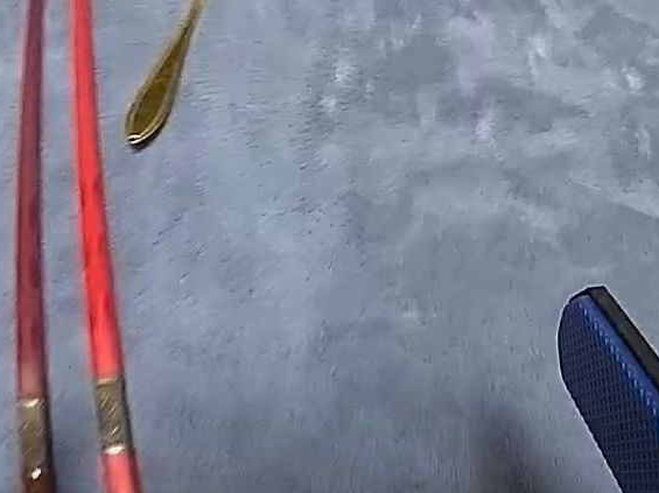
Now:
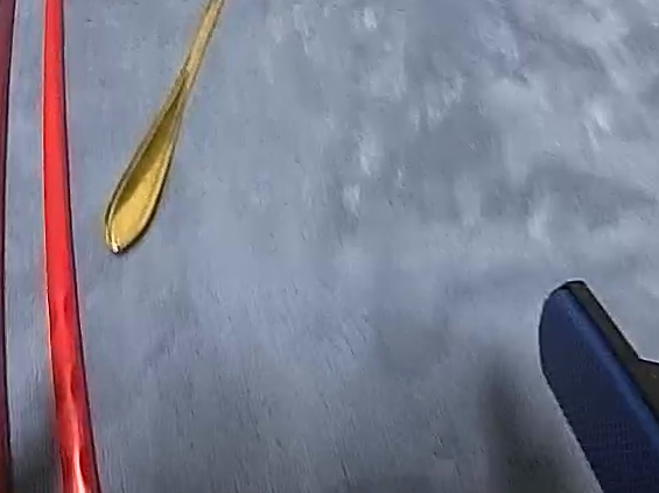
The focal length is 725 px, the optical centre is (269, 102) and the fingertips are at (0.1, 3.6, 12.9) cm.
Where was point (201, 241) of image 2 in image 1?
[205, 140]
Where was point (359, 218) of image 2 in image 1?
[336, 121]
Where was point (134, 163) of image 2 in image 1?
[149, 81]
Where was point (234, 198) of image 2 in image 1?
[232, 107]
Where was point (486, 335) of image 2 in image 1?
[441, 213]
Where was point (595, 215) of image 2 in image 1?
[533, 122]
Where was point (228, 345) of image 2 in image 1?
[227, 220]
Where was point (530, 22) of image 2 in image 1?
out of view
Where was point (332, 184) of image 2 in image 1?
[313, 96]
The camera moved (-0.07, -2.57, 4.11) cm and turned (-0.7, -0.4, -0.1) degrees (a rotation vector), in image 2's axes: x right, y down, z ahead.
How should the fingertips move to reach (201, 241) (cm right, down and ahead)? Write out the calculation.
In image 1: (205, 140)
Lens distortion: small
With the camera's turn undone = (205, 140) rotated by (0.7, 0.4, 0.1) degrees = (210, 131)
Disparity in y = 131 - 241 = -110 px
Pixels from centre = 131 - 102 = 29 px
Depth = (focal length · move down - pixels from centre · move ahead) / disparity = (725 · (-2.57) - 29 · 4.11) / (-110) = (-1863.25 - 119.19) / (-110) = -1982.44 / (-110) = 18.0 cm
Right of the camera = (x - centre x) · depth / focal length = (201 - 269) · 18.0 / 725 = -1.7 cm
Down from the camera = (y - centre y) · depth / focal length = (241 - 102) · 18.0 / 725 = 3.5 cm
From the fingertips = (right, down, depth) - fingertips = (-1.7, 3.5, 18.0) - (0.1, 3.6, 12.9) = (-1.8, -0.1, 5.1) cm
Between the fingers? no
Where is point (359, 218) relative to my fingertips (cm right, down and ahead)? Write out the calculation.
In image 1: (336, 121)
Lens distortion: small
With the camera's turn undone = (336, 121) rotated by (0.7, 0.4, 0.1) degrees = (341, 112)
Disparity in y = 112 - 218 = -106 px
Pixels from centre = 112 - 102 = 10 px
Depth = (focal length · move down - pixels from centre · move ahead) / disparity = (725 · (-2.57) - 10 · 4.11) / (-106) = (-1863.25 - 41.1) / (-106) = -1904.35 / (-106) = 18.0 cm
Right of the camera = (x - centre x) · depth / focal length = (359 - 269) · 18.0 / 725 = 2.2 cm
Down from the camera = (y - centre y) · depth / focal length = (218 - 102) · 18.0 / 725 = 2.9 cm
From the fingertips = (right, down, depth) - fingertips = (2.2, 2.9, 18.0) - (0.1, 3.6, 12.9) = (2.1, -0.7, 5.1) cm
Between the fingers? no
